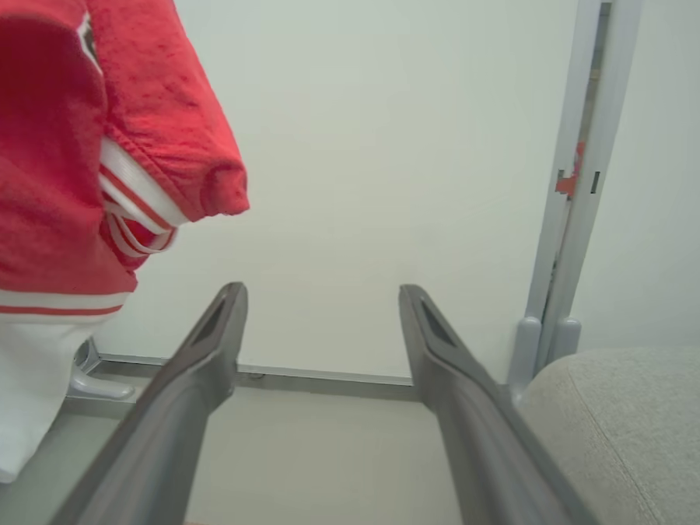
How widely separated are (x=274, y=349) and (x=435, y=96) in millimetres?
577

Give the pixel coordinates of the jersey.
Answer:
[7,179]

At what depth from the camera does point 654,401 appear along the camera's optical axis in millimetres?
376

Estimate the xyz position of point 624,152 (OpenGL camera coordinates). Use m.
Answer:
(0.424, 0.172, -0.630)

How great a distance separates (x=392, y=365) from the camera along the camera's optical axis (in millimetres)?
805

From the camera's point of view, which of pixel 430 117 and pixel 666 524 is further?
pixel 430 117

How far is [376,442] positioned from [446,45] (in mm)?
704

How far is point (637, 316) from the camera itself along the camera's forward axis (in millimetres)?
723

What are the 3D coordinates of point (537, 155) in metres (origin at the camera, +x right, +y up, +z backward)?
(0.299, 0.172, -0.644)

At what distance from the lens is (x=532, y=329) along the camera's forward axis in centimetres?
73.3

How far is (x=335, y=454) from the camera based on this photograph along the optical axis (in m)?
0.72

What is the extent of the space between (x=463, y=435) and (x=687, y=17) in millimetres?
759

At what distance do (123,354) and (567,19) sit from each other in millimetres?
1074

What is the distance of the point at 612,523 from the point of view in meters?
0.31

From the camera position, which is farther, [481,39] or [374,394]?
[374,394]

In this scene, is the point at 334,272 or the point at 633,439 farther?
the point at 334,272

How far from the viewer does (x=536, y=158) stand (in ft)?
2.12

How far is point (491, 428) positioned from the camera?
70 mm
